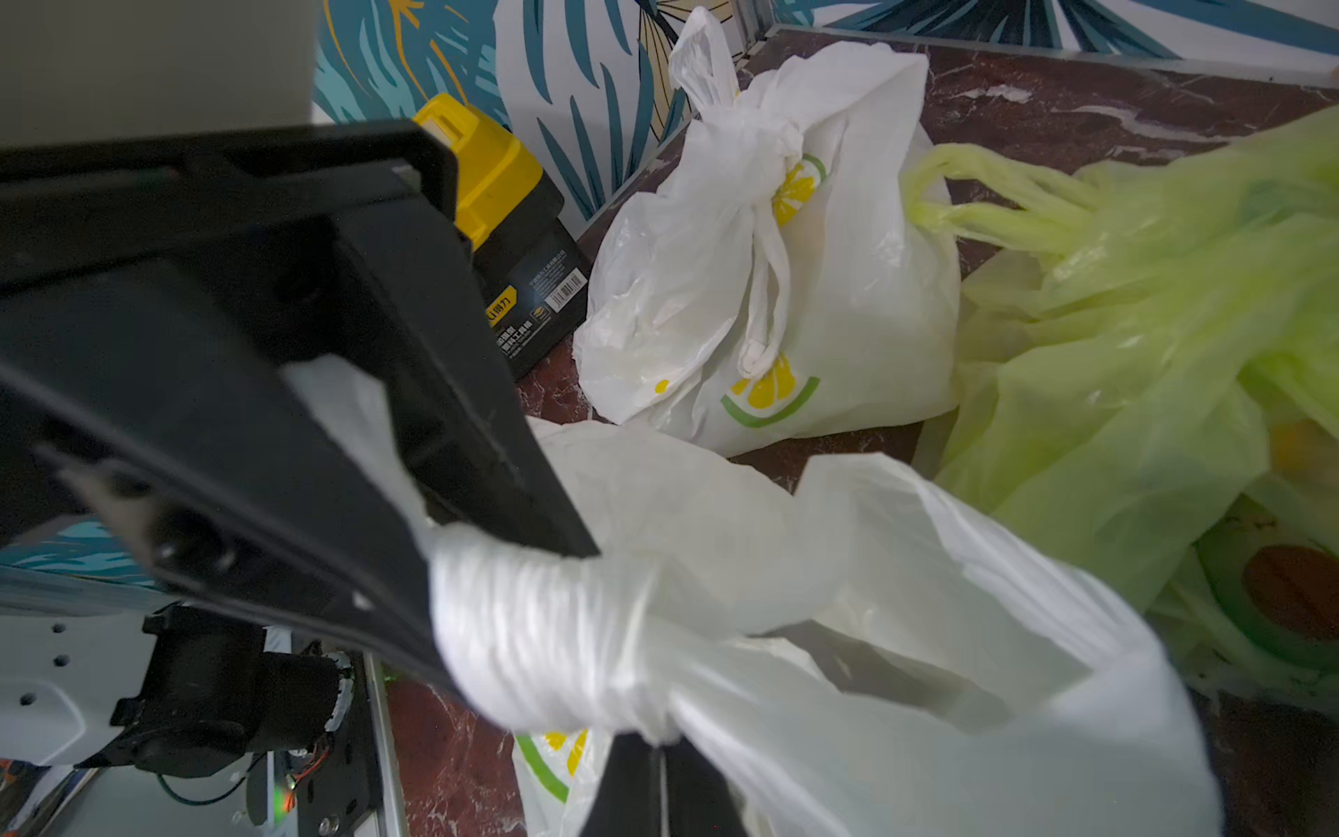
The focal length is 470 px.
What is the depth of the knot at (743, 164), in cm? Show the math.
Physical size ≈ 5.3 cm
Endpoints: (733, 200), (759, 111)
Size in the image = sqrt((759 - 733)^2 + (200 - 111)^2) = 93 px
Depth = focal length * physical size / size in the image = 470 * 5.3 / 93 = 26.8 cm
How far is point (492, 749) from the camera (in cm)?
32.6
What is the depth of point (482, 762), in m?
0.326
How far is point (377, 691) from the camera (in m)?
0.386
